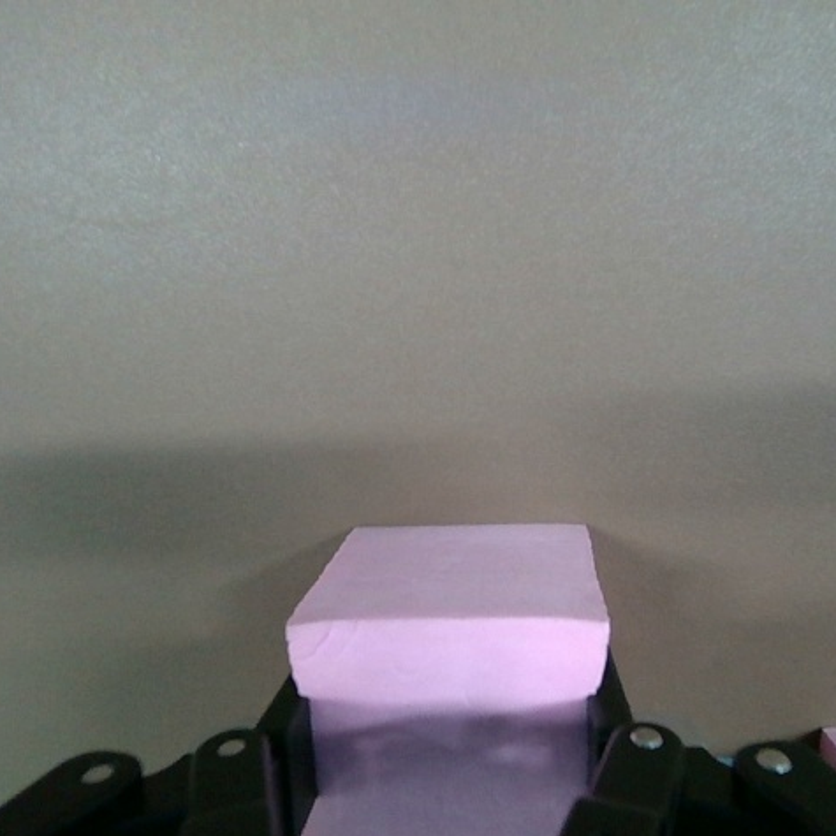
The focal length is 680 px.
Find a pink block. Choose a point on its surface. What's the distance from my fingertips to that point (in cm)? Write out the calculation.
Where the fingertips would meet: pixel (457, 673), depth: about 16.4 cm
Pink block: pixel (476, 616), depth: about 12.2 cm
Forward = object depth - fingertip depth = 12.2 - 16.4 = -4.2 cm
Right of the fingertips: about 0.6 cm
Down from the fingertips: about -2.5 cm
Straight-line distance = sqrt(forward^2 + right^2 + down^2) = sqrt((-4.2)^2 + 0.6^2 + (-2.5)^2) = 4.9 cm
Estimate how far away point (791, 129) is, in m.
0.162
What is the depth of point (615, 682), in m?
0.136
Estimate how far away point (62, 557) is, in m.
0.189
